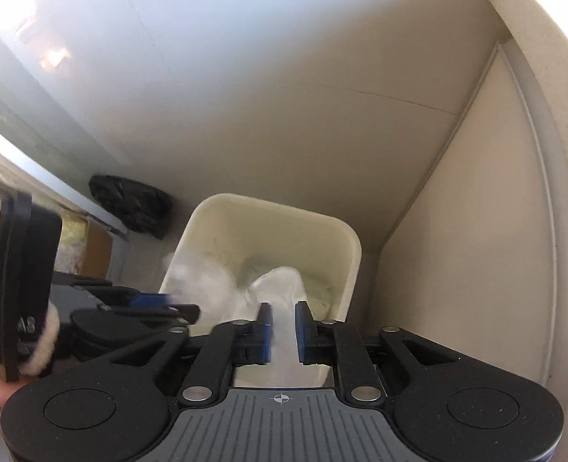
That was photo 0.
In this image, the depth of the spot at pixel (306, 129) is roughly 13.9 inches.
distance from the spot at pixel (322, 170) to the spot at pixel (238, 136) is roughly 5.4 inches
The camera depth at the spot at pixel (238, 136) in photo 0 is 15.8 inches.
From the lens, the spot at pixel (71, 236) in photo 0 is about 25.3 inches away.
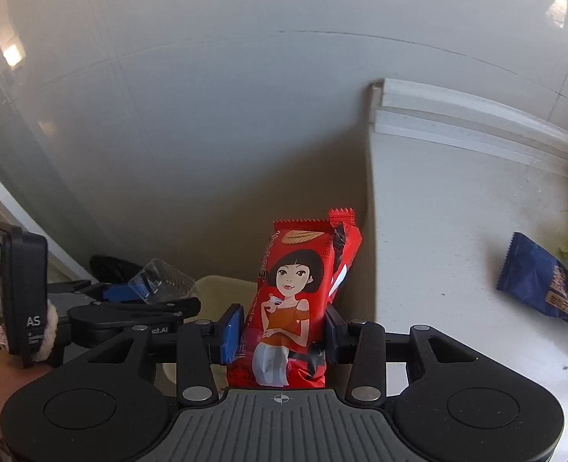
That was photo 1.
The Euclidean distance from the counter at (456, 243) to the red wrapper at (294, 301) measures 7.4 inches.
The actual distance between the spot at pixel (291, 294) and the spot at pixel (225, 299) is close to 18.8 inches.
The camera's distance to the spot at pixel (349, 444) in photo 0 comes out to 1.6 inches.
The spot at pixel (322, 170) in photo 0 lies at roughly 17.0 inches from the camera.
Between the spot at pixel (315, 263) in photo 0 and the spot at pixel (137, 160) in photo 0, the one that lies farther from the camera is the spot at pixel (137, 160) in photo 0.
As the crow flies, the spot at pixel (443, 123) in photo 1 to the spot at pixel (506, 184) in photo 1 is 4.3 inches.
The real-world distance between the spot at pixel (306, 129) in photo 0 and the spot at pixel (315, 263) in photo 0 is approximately 8.0 inches.
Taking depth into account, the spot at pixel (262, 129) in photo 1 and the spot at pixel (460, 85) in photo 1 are 10.5 inches apart.
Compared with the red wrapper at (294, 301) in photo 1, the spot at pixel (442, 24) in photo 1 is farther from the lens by 3.7 inches.
